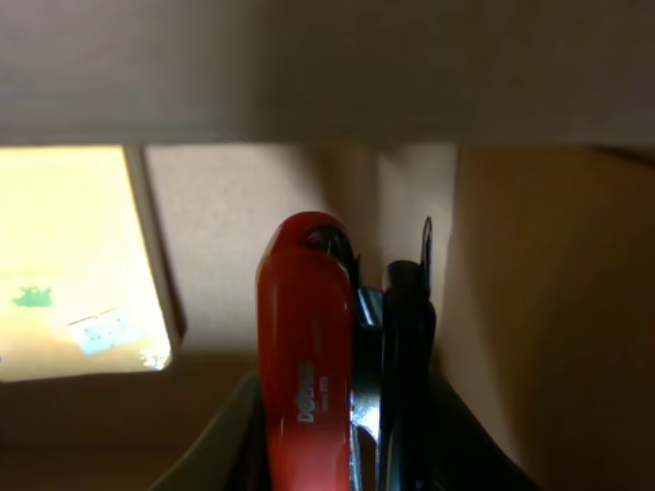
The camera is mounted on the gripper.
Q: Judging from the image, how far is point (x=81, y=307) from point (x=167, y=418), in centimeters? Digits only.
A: 5.5
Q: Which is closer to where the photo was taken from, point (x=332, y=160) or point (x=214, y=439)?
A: point (x=214, y=439)
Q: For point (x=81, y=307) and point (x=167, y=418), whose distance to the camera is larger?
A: point (x=167, y=418)
